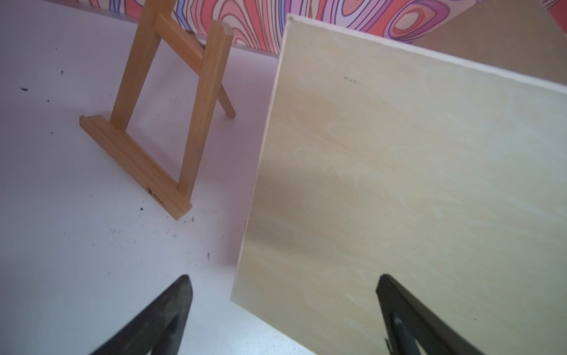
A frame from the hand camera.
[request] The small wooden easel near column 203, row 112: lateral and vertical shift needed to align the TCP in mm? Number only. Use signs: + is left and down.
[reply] +93, -45
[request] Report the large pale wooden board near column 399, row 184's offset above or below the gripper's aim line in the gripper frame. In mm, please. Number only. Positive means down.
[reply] -19
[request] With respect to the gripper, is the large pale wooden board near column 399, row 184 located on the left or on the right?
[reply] right
